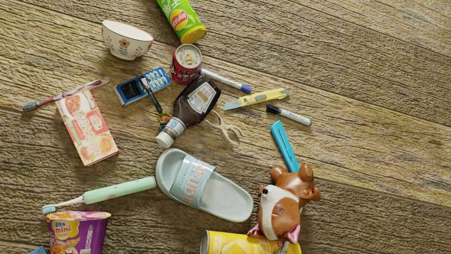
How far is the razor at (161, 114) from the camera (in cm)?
73.4
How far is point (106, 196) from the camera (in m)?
0.656
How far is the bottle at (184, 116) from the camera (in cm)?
74.3
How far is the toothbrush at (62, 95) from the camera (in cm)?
70.2
